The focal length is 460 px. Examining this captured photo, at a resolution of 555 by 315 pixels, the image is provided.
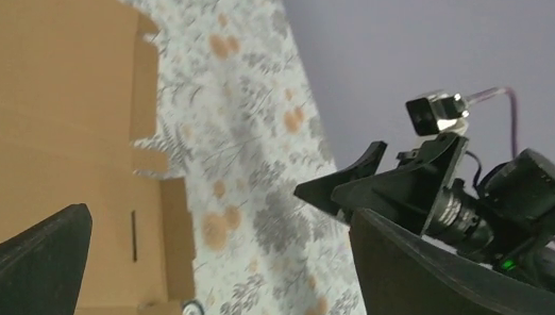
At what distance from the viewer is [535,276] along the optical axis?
44.8 centimetres

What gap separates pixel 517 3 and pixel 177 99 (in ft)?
1.806

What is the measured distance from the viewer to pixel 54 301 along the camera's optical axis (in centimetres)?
11.1

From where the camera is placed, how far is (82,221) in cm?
13.5

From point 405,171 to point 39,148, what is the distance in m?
0.316

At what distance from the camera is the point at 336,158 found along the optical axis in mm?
897

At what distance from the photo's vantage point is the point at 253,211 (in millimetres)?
604

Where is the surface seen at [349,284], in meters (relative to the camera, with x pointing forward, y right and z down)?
(0.767, 0.115, 0.209)

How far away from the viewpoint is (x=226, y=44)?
659 millimetres

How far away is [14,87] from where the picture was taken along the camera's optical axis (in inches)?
14.37

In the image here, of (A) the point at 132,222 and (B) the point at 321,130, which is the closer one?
(A) the point at 132,222

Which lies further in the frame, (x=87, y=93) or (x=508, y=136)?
(x=508, y=136)

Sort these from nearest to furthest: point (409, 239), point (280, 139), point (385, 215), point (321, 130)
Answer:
point (409, 239)
point (385, 215)
point (280, 139)
point (321, 130)

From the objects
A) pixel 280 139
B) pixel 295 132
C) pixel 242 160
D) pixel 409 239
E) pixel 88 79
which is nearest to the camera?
pixel 409 239

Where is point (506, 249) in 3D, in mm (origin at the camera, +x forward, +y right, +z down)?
(470, 222, 90)

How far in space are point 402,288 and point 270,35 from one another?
712 mm

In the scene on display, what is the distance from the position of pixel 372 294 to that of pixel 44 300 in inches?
3.39

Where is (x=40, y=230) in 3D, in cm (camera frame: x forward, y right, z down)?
(10.9, -6.0, 1.8)

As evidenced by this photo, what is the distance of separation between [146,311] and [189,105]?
25.4cm

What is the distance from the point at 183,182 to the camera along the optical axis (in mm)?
477

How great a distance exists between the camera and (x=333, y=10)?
867 mm

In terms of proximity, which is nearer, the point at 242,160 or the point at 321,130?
the point at 242,160

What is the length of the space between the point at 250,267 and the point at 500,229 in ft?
0.908
